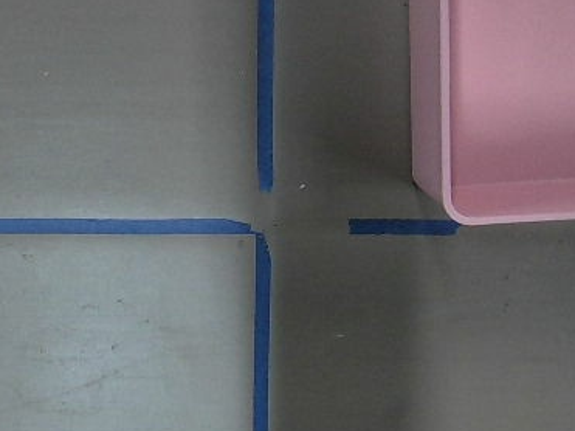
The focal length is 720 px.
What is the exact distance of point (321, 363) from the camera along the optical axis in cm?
48.7

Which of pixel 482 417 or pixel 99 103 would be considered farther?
pixel 482 417

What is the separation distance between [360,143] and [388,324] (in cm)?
12.2

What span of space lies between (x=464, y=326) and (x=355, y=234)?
9.6 centimetres

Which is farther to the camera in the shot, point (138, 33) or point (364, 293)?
point (364, 293)

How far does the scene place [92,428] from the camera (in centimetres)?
48.1

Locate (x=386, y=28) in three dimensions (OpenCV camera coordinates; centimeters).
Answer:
(6.1, -11.6, 46.3)

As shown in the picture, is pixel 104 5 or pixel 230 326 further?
pixel 230 326

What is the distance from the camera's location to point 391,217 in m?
0.478

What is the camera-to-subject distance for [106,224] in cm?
46.5

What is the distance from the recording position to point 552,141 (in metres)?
0.476

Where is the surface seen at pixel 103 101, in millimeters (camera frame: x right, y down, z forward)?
(-118, -73, 456)

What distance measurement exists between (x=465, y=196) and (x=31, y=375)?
1.016 ft

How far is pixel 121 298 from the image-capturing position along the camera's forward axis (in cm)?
47.2

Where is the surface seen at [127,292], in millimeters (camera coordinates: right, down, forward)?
(-107, 51, 472)

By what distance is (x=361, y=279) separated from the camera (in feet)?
1.580

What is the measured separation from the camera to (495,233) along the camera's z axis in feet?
1.588

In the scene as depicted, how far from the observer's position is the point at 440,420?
49.7 centimetres

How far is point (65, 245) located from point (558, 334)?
0.333 meters

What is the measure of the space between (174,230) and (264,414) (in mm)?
142

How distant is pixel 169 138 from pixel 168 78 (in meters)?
0.038
